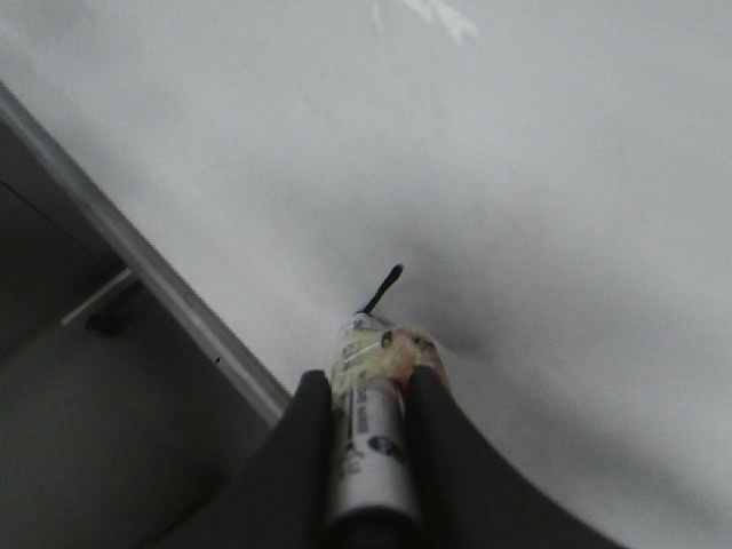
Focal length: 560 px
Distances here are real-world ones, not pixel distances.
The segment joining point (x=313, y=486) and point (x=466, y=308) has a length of 4.5 in.
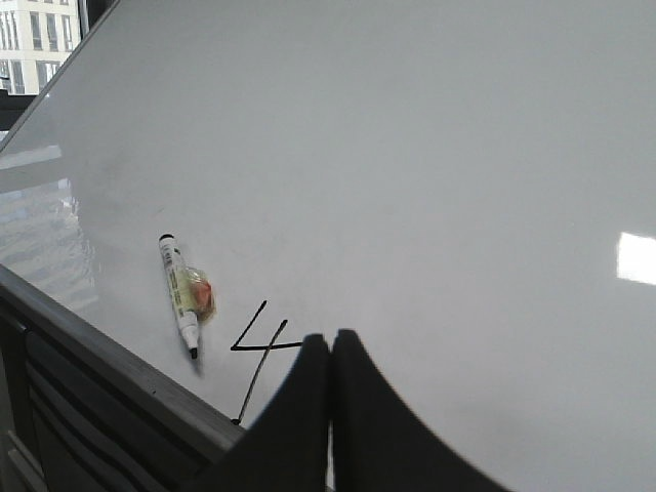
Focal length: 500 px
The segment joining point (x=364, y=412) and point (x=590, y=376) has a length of 9.2 in.
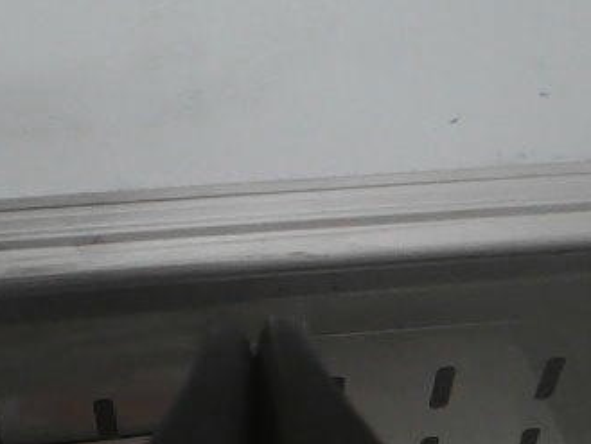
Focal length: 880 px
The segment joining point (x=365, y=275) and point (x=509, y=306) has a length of 2.4 in.
